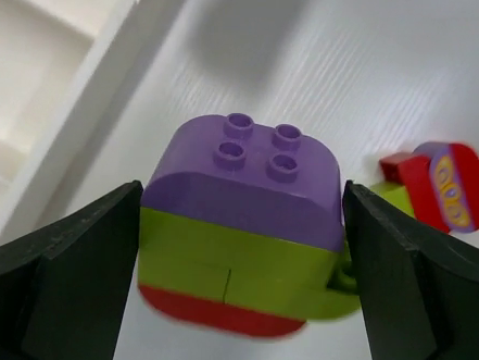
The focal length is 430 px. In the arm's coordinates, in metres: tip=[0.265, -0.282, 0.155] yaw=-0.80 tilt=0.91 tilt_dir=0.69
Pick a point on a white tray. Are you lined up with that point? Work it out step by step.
White tray: at (8, 41)
Going straight down, the gripper lands at: (242, 192)
Offset right in the image: about -0.143 m
Offset up in the image: about 0.087 m
Image right, in the arm's axes = (cos(yaw), sin(yaw)) = (cos(-0.80), sin(-0.80)) = (0.697, -0.717)
Image up, in the arm's axes = (-sin(yaw), cos(yaw)) = (0.717, 0.697)
Move = offset right * image right + offset up * image up = -0.143 * (0.697, -0.717) + 0.087 * (0.717, 0.697) = (-0.037, 0.163) m
Goal = tip + move = (0.265, -0.282) + (-0.037, 0.163) = (0.228, -0.119) m
Distance to move = sqrt((-0.037)^2 + 0.163^2) = 0.167 m
Lined up (within 0.02 m)? 0.167 >= 0.02, so no
